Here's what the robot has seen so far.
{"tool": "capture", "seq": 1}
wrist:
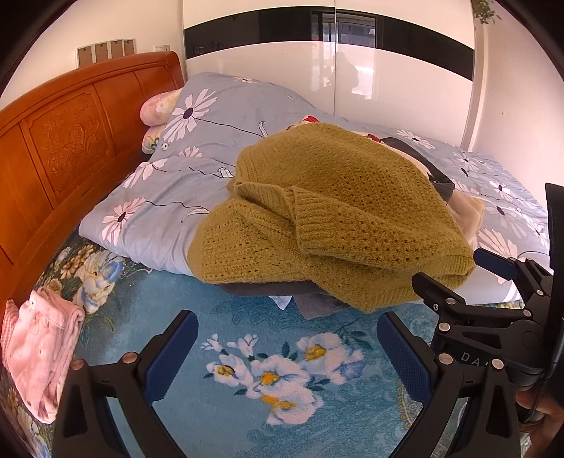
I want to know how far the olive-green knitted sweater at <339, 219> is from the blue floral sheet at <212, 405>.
approx 29.4 centimetres
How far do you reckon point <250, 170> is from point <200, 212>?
~15.8 centimetres
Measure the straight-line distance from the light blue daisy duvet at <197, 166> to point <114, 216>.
The distance is about 27.4 centimetres.
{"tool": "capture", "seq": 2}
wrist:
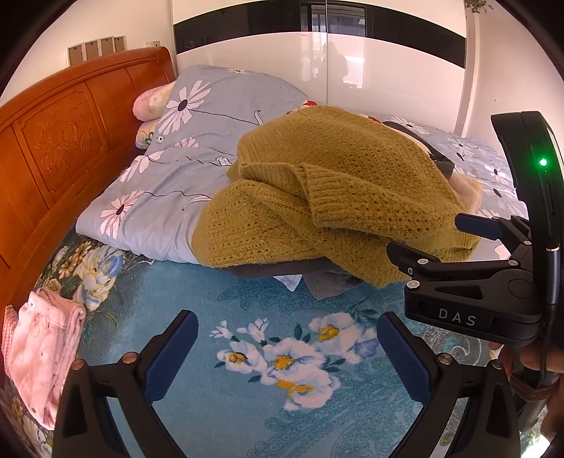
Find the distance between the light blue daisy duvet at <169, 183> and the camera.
Roughly 46.2 centimetres from the viewpoint.
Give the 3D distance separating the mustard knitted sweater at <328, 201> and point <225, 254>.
It comes to 15.5 centimetres.
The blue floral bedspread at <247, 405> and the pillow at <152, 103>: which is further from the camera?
The pillow is the more distant one.
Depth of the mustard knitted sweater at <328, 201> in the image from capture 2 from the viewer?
19.4 centimetres from the camera.
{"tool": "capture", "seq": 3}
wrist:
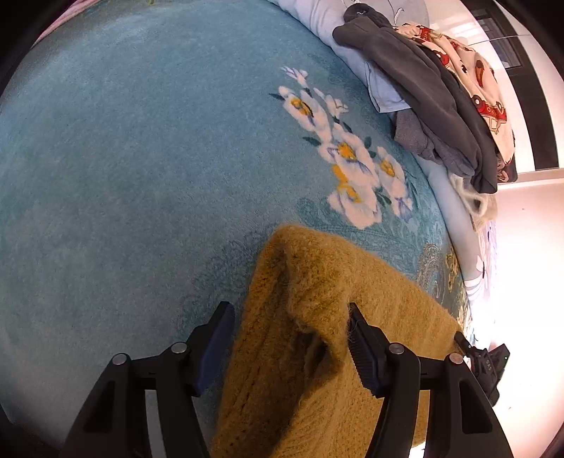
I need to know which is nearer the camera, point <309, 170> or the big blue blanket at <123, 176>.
Pretty sure it's the big blue blanket at <123, 176>.
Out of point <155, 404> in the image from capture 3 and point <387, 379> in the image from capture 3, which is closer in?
Point <387, 379> in the image from capture 3, it seems.
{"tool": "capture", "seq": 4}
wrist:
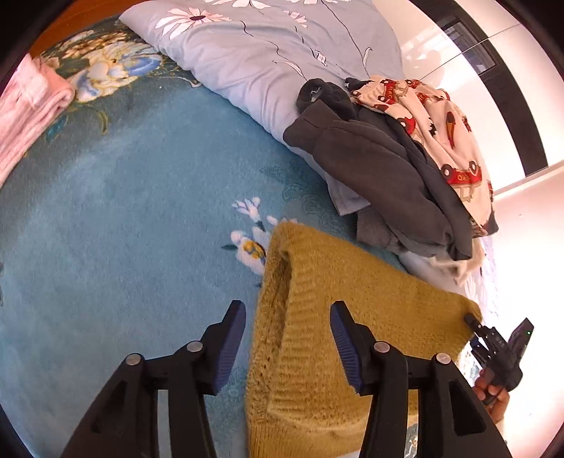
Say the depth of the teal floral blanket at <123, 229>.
Approximately 16.6 centimetres.
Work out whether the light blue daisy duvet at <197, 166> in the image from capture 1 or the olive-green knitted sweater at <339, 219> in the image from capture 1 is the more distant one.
The light blue daisy duvet.
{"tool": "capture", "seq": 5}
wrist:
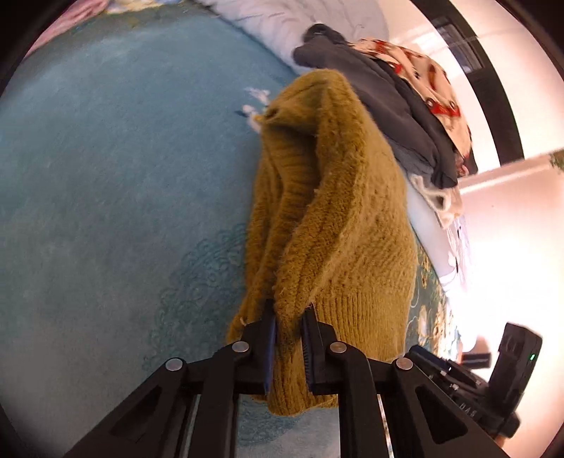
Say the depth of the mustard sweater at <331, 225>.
That's 11.0 centimetres.
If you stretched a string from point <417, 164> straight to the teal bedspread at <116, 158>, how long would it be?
The distance is about 37.7 centimetres.
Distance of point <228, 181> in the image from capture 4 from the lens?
About 23.6 centimetres.
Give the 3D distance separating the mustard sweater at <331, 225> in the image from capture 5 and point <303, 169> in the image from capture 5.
That's roughly 5.0 centimetres.
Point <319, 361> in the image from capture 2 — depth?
About 26.2 centimetres from the camera.
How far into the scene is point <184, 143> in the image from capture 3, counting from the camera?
That's 12.2 centimetres.
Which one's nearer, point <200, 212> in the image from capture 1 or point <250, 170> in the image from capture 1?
Point <250, 170> in the image from capture 1 sits closer.
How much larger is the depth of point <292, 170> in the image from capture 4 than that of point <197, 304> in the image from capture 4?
Close to 10.0 centimetres.
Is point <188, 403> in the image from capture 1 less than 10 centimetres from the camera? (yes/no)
No
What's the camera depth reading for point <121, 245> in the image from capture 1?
I'd say 38.2 centimetres.
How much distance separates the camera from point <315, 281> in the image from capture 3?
It's 11.2 centimetres away.
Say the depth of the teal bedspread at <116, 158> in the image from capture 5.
It's 11.0 centimetres away.
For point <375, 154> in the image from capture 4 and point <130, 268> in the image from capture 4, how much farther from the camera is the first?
That's about 6.9 centimetres.
